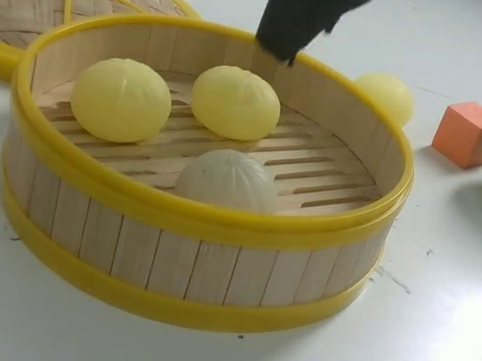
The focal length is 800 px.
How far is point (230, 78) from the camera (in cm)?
47.9
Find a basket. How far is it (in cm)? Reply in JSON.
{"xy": [204, 266], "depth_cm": 36.4}
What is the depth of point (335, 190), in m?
0.472
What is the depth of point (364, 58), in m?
0.734
